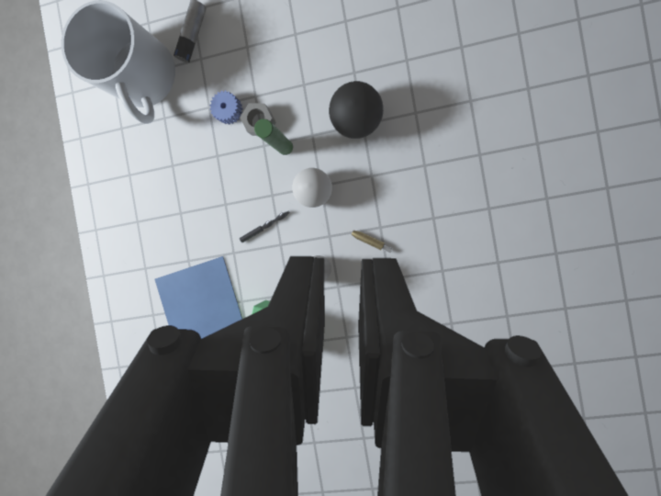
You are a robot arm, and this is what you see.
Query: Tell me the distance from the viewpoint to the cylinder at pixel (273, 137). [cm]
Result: Approximately 37.4 cm.
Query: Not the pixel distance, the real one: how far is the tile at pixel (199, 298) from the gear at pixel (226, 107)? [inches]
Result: Looks like 8.8 in.
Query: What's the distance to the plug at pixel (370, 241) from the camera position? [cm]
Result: Depth: 42.2 cm.
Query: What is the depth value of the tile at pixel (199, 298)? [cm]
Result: It's about 46.1 cm away.
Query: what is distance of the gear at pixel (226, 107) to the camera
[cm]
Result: Roughly 43.5 cm from the viewpoint.
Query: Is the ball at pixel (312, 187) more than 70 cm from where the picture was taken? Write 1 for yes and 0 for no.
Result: 0
